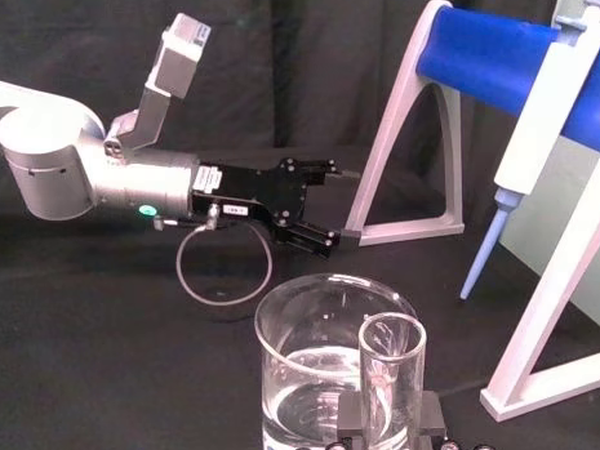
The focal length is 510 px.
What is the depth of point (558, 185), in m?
0.927
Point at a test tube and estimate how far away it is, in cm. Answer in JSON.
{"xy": [392, 337], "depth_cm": 13.8}
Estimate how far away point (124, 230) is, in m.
0.595
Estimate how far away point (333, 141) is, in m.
0.936
